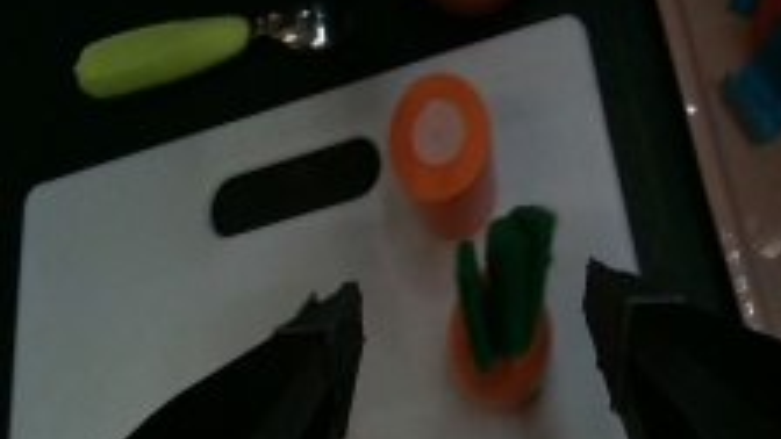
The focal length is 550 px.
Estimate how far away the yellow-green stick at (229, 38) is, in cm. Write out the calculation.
Actual span: about 12.6 cm
Edges: (74, 74), (326, 16)
Span in the image = sqrt((326 - 74)^2 + (74 - 16)^2) = 259 px
Distance = focal length * actual span / span in the image = 550 * 12.6 / 259 = 26.8 cm
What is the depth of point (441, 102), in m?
0.20
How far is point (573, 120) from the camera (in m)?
0.23
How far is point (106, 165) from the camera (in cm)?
26.6
